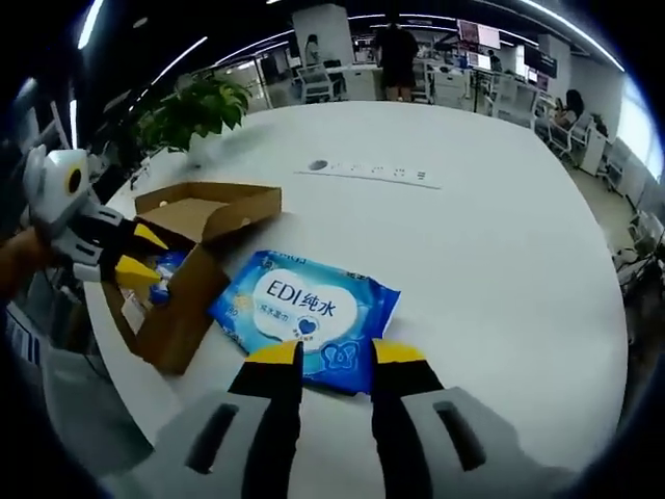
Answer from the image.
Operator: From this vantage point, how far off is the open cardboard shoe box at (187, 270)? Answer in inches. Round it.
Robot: Somewhere near 8 inches.
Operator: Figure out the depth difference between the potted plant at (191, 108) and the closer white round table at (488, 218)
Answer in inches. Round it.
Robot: I'd say 7 inches.
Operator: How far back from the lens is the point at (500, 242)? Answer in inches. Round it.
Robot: Close to 10 inches.
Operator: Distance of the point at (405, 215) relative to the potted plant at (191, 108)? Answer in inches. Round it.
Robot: 25 inches or so.
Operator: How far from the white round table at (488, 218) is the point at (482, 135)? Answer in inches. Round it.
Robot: I'd say 15 inches.
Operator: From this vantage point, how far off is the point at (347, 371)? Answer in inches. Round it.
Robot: 6 inches from the camera.
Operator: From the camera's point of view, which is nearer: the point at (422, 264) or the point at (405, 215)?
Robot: The point at (422, 264) is in front.
